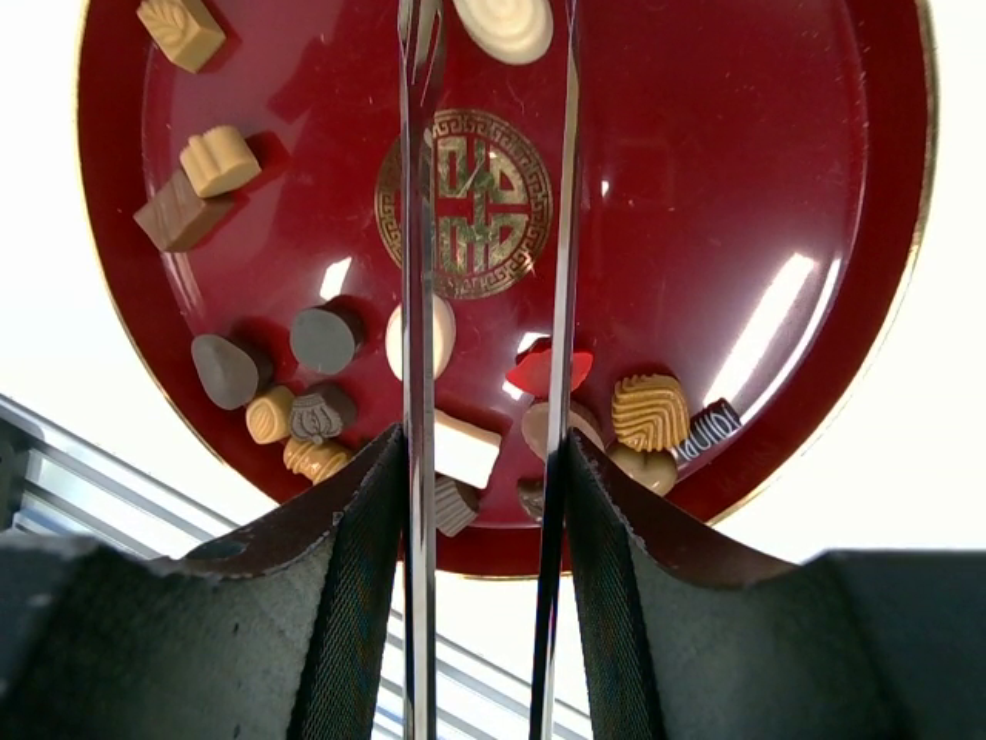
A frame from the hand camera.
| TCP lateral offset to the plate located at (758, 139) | Right 9.1 cm |
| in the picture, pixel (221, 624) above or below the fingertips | Below |
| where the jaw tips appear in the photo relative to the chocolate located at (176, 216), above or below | Below |
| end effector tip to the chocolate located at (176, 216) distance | 17.2 cm |
